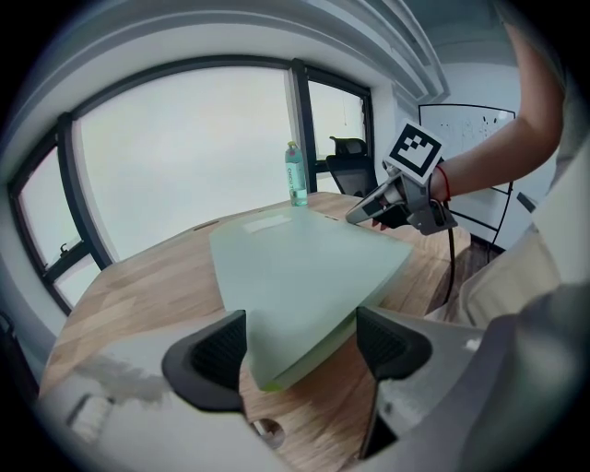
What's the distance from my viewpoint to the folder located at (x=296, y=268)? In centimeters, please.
approx. 12.8 centimeters
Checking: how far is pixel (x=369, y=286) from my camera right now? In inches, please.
approx. 4.2 inches
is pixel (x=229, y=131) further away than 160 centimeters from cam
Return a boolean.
false
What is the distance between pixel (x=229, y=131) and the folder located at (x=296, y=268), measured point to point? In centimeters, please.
approx. 101.2 centimeters
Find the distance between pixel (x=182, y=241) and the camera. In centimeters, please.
approx. 44.2 centimeters
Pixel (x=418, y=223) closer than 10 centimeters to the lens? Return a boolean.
false
